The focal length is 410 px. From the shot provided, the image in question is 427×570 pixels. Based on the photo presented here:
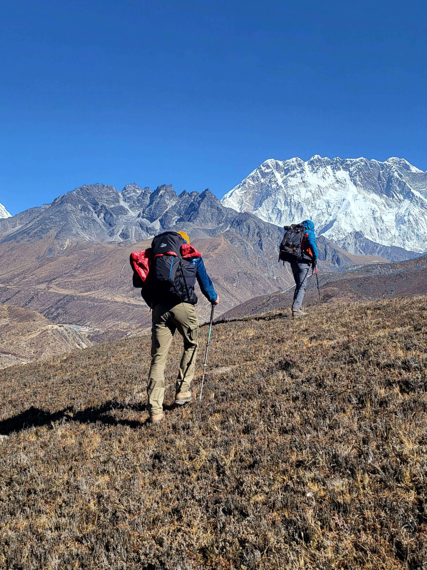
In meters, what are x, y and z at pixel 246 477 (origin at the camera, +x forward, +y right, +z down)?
(5.29, 0.43, 2.44)

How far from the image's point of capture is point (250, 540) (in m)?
4.14

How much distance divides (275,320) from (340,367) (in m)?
9.19

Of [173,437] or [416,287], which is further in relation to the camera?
[416,287]

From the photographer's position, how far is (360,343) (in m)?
9.92

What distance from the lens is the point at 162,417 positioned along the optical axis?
7827mm

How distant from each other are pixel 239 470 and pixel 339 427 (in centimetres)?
159

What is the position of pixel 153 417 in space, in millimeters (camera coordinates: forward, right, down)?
(7780, -1096, 2448)

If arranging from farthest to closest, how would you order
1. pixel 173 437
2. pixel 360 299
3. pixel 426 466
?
pixel 360 299
pixel 173 437
pixel 426 466

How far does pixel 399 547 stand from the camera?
3.60 m

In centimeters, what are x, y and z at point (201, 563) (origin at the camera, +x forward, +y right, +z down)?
(407, -10, 267)

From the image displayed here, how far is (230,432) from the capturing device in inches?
270

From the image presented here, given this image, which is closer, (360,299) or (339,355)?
(339,355)

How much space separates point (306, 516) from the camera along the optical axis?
4.22 m

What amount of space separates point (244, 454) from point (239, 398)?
99.4 inches

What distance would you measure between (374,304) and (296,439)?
12.2 meters

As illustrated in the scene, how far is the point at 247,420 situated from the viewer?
7.19 meters

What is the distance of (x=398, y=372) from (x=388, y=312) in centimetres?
680

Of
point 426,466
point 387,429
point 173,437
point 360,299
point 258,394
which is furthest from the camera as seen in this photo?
point 360,299

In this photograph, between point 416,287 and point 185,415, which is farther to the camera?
point 416,287

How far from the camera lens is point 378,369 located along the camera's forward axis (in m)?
7.83

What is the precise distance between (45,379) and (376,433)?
47.0 ft

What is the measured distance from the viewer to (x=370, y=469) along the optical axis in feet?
15.8
